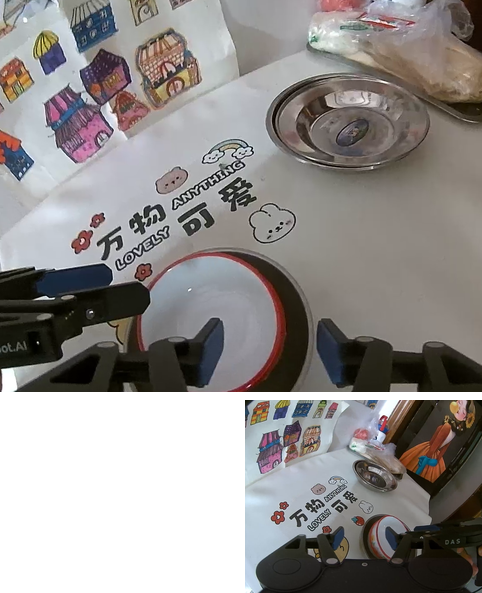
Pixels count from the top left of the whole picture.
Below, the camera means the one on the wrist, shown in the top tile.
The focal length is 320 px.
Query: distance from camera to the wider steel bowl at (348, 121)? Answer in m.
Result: It's about 0.333 metres away.
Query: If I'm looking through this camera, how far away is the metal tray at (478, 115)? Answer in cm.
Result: The camera is 29.4 centimetres from the metal tray at (478, 115).
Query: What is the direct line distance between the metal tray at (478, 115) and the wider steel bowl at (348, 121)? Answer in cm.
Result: About 16.4 centimetres, straight-line.
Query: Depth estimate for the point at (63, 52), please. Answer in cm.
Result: About 31.9 centimetres from the camera.
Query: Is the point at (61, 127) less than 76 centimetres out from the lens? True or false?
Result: true
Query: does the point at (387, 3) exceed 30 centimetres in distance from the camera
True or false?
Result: true
